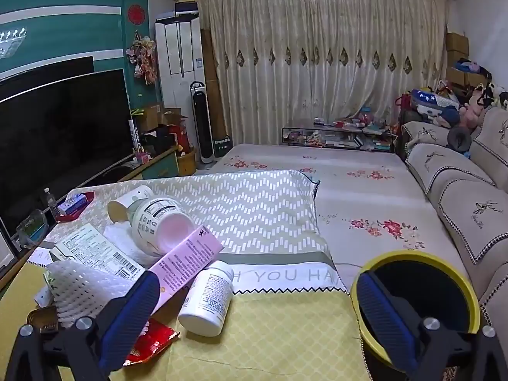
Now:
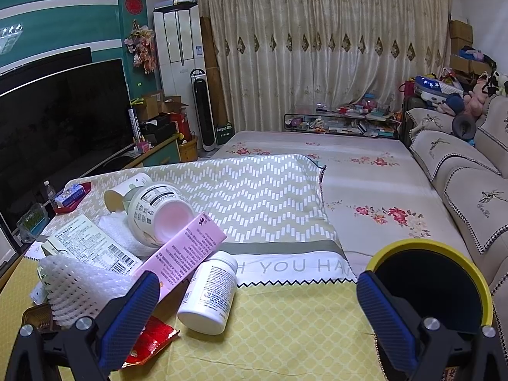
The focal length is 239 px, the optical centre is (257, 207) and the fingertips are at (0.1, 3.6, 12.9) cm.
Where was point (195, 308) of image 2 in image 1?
[195, 311]
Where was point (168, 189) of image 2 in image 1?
[170, 203]
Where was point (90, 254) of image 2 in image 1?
[96, 261]
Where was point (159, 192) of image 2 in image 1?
[162, 205]
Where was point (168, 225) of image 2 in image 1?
[170, 236]
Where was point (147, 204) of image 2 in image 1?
[150, 216]
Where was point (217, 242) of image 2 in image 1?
[215, 252]
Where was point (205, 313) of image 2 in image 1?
[204, 316]
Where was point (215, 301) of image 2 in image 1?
[213, 305]
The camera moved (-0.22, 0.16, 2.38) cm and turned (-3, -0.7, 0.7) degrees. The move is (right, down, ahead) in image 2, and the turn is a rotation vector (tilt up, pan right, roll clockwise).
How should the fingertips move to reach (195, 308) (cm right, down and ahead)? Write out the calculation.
Same point in image 1: (195, 311)
Lens distortion: too large to triangulate
Depth ≈ 18.5 cm
Right of the camera ≈ -5.3 cm
Down from the camera ≈ 8.6 cm
Offset = (right, down, depth) − fingertips = (-5.3, 8.6, 18.5) − (0.1, 3.6, 12.9) = (-5.4, 5.0, 5.6) cm
Would the fingertips close on that exact spot? no
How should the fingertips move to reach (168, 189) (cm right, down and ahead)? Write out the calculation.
Same point in image 1: (170, 203)
Lens distortion: small
Without the rotation = (170, 203) rotated by (3, 0.7, -0.7) degrees = (173, 192)
Parallax in x = 173 − 168 = 5 px, too small to triangulate
Depth ≈ 28.2 cm
Right of the camera ≈ -11.1 cm
Down from the camera ≈ -2.2 cm
Offset = (right, down, depth) − fingertips = (-11.1, -2.2, 28.2) − (0.1, 3.6, 12.9) = (-11.2, -5.8, 15.3) cm
Would the fingertips close on that exact spot? no
